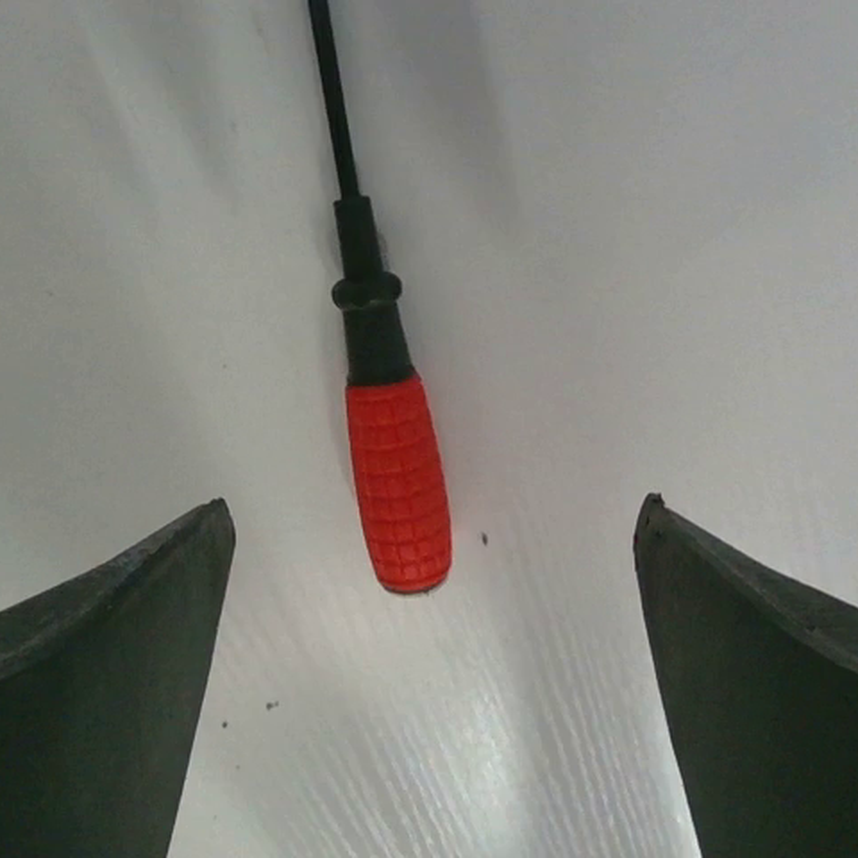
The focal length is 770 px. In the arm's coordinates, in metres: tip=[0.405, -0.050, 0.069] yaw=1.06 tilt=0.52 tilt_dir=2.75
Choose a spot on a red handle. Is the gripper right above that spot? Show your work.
Red handle: at (399, 485)
Spot straight below the gripper: (446, 434)
Error right in the image: about -0.010 m
Error up in the image: about -0.009 m
Image right, in the arm's axes = (cos(yaw), sin(yaw)) = (cos(1.06), sin(1.06)) = (0.489, 0.872)
Image up, in the arm's axes = (-sin(yaw), cos(yaw)) = (-0.872, 0.489)
Move = error right * image right + error up * image up = -0.010 * (0.489, 0.872) + (-0.009) * (-0.872, 0.489) = (0.003, -0.013) m
New position = tip + move = (0.405, -0.050) + (0.003, -0.013) = (0.408, -0.063) m
Distance to move = sqrt(0.003^2 + (-0.013)^2) = 0.013 m
Lined up (within 0.02 m)? 0.013 < 0.02, so yes
